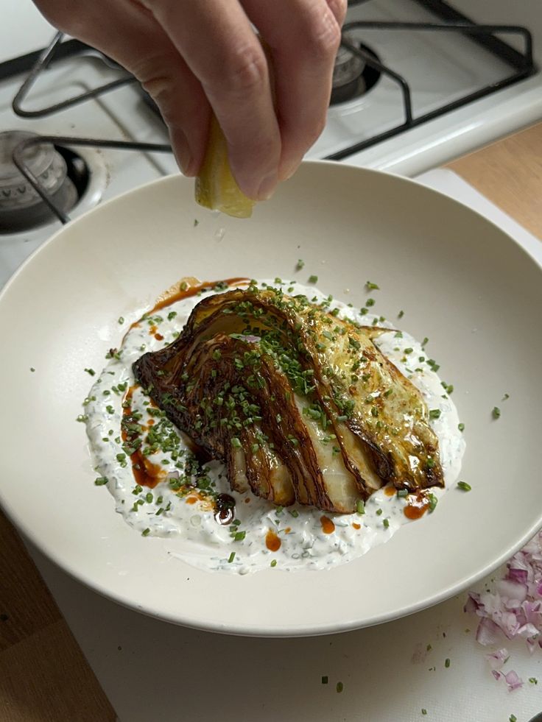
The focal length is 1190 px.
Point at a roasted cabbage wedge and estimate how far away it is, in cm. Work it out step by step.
Location: (293, 400)
Edge pixels: (169, 345), (441, 471)
Size in the image = √((441 - 169)² + (471 - 345)²) = 300 px
Real size ≈ 14.0 cm
Depth = focal length · real size / size in the image = 1190 · 14.0 / 300 = 55.5 cm
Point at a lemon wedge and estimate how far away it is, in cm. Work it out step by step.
Location: (220, 179)
Edge pixels: (213, 115), (229, 215)
Size in the image = √((229 - 213)² + (215 - 115)²) = 101 px
Real size ≈ 4.2 cm
Depth = focal length · real size / size in the image = 1190 · 4.2 / 101 = 49.5 cm
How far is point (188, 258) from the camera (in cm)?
63.7
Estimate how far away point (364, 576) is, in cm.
50.5
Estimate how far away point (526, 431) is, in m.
0.549
